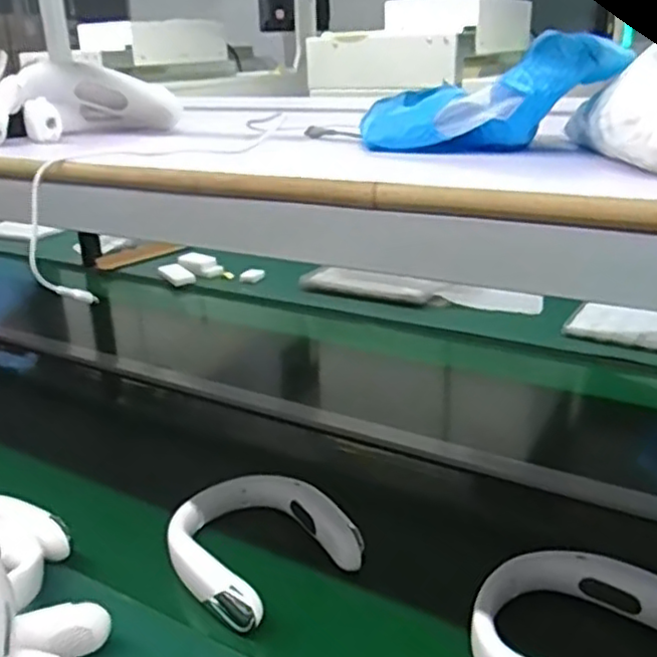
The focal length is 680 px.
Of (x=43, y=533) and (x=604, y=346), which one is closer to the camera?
(x=43, y=533)

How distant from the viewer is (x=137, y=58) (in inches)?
88.12

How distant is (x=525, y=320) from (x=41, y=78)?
1.159 meters

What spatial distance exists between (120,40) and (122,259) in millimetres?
776

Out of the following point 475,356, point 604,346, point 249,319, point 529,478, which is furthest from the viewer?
point 249,319

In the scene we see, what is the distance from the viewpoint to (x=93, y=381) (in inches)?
86.99

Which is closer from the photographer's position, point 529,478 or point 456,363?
point 529,478

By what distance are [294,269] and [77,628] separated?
127.3 cm

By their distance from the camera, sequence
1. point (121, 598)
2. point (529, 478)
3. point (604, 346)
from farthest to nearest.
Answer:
point (604, 346), point (529, 478), point (121, 598)

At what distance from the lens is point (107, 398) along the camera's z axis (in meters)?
2.185

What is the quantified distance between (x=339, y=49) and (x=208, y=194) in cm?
135.3

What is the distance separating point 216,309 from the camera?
7.823 ft

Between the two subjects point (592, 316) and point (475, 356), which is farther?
point (475, 356)

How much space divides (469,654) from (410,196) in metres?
0.485

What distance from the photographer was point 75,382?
218.8cm

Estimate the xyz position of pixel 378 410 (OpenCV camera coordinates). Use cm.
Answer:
(15.7, 25.8, 214.7)

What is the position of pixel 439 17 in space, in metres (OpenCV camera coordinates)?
(0.267, -0.749, 1.643)

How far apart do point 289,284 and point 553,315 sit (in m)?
0.694

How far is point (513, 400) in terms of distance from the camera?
6.596 feet

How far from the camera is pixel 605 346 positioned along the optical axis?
138.6 centimetres

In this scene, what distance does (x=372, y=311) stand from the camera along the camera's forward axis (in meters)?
1.714

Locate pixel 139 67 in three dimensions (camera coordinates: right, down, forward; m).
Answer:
(-0.622, -0.857, 2.241)

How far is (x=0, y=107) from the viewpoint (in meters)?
0.732
